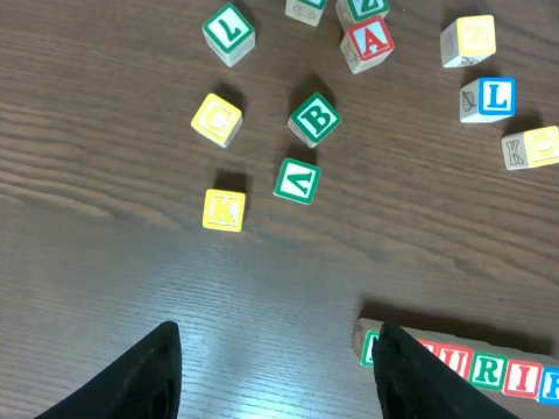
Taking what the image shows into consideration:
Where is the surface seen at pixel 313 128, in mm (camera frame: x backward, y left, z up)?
(-295, -27, 63)

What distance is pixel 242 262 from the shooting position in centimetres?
32.6

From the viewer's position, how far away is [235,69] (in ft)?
1.049

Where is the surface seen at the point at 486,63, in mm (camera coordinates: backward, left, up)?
(-330, -180, 128)

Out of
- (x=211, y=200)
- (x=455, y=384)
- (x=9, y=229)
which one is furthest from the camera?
(x=9, y=229)

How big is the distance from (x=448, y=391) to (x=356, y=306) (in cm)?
27.9

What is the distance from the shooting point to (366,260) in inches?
13.03

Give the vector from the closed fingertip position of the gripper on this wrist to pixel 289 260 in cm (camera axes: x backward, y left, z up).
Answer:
(-23.2, -1.1, -1.0)

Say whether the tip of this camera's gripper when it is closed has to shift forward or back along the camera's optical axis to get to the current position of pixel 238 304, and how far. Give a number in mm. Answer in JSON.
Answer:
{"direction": "forward", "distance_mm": 231}

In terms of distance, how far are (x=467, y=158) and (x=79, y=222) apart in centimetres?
33.9

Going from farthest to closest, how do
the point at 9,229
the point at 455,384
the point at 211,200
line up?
the point at 9,229 → the point at 211,200 → the point at 455,384

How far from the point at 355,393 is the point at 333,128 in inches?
9.21

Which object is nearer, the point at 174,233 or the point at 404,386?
the point at 404,386

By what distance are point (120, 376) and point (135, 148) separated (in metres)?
0.281

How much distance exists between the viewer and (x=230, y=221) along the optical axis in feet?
0.964

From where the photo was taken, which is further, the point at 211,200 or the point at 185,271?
the point at 185,271

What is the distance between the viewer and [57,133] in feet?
1.031

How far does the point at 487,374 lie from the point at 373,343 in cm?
9.9

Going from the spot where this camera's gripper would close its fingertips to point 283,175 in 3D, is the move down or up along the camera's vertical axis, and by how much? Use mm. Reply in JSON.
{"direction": "up", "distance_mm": 60}

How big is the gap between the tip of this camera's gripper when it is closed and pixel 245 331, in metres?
0.245

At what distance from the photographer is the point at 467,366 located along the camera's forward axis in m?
0.308

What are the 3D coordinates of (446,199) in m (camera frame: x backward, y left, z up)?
(-0.332, -0.146, 0.009)

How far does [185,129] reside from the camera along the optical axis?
1.048 ft

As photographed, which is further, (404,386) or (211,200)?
(211,200)

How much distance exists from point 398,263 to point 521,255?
0.111 metres

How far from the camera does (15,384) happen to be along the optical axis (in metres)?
0.320

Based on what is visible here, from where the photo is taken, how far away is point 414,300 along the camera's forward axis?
1.097ft
